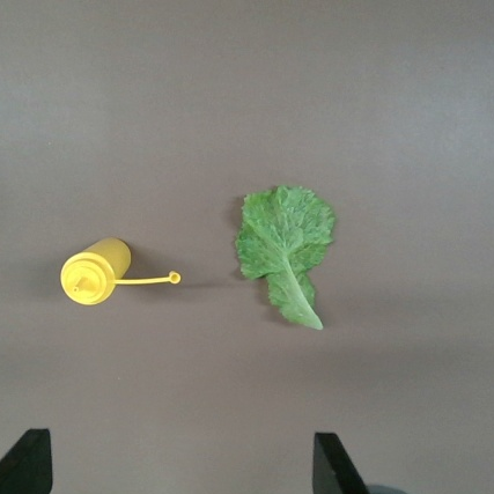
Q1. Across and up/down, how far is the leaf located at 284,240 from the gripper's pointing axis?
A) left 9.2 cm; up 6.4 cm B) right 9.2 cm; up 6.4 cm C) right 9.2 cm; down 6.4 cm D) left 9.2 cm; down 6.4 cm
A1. B)

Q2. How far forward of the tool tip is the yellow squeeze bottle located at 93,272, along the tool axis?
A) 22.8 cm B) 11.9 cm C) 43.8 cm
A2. A)

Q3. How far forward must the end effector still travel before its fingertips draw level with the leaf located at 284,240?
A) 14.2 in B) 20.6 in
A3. A)

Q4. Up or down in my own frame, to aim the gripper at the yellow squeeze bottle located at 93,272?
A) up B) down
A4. A)

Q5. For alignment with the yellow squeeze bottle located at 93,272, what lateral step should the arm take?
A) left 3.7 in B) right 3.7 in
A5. A)

